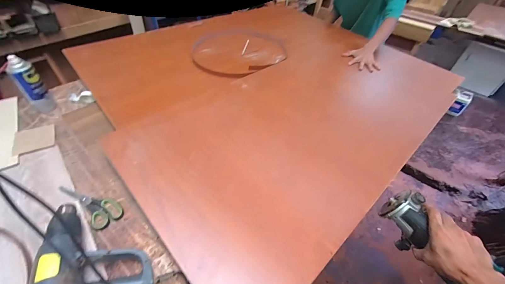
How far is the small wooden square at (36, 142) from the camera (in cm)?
70.6
